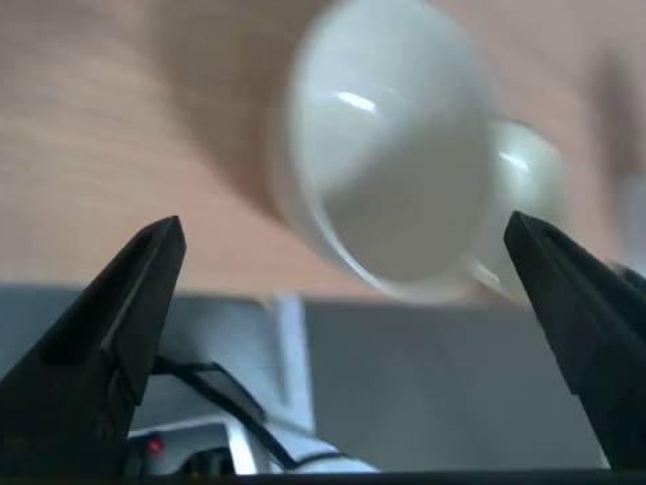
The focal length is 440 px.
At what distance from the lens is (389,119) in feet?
0.84

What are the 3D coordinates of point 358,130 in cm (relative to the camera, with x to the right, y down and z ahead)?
(2.0, -6.5, 25.5)

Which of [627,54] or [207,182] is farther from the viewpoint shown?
[627,54]

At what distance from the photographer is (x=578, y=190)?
47.1 centimetres

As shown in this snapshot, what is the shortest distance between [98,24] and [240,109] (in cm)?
6.8

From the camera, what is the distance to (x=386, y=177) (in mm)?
265

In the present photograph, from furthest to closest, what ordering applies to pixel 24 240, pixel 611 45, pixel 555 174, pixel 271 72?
pixel 611 45 > pixel 555 174 > pixel 271 72 > pixel 24 240

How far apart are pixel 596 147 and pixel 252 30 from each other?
43.9 cm

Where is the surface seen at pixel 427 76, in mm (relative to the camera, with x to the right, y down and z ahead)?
(55, -88, 233)

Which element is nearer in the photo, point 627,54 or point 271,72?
point 271,72

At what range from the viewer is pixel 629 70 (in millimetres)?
531

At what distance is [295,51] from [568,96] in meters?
0.33

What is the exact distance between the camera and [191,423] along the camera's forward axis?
74.4 cm

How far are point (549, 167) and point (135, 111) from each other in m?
0.33

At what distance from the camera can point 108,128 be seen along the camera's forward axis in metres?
0.18

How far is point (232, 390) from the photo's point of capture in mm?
793

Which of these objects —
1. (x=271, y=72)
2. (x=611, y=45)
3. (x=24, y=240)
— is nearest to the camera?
(x=24, y=240)

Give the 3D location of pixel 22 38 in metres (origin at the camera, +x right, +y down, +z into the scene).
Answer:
(-0.111, -0.075, 0.158)

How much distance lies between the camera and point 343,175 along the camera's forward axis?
25.7cm

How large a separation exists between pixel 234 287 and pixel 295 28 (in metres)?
0.14

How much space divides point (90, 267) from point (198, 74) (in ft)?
0.32

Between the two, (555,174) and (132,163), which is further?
(555,174)

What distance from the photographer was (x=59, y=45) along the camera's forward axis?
16.6 cm
